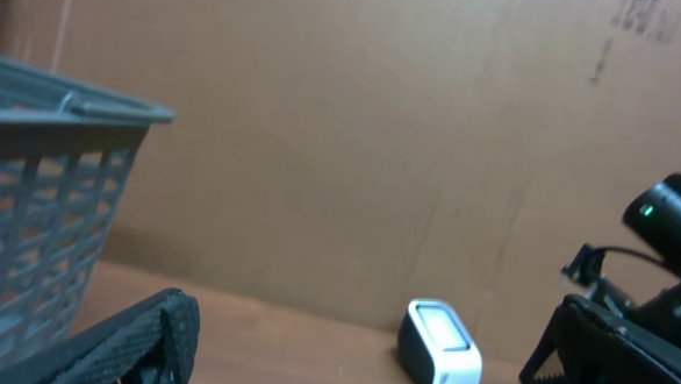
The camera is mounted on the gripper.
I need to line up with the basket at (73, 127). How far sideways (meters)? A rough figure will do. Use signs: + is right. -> -0.18
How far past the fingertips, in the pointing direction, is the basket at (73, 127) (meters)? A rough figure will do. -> 0.15
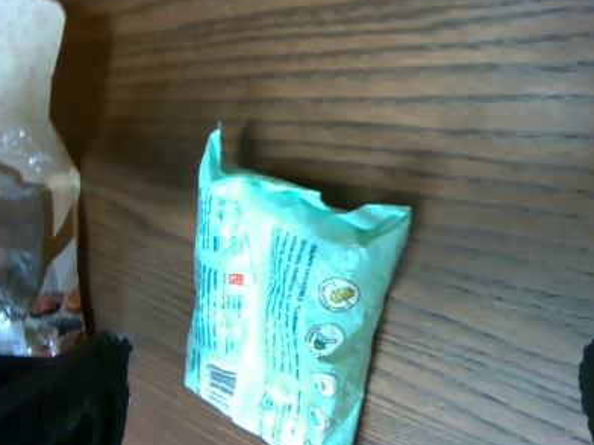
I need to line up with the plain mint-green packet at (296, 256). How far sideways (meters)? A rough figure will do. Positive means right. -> -0.02
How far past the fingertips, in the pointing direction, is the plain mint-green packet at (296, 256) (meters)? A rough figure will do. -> 0.05
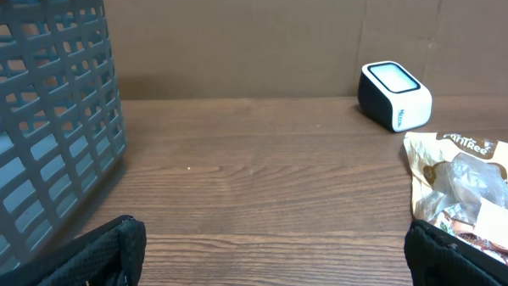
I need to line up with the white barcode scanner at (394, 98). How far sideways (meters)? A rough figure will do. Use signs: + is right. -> 0.20
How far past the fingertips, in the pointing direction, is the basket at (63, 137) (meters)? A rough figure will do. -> 0.16
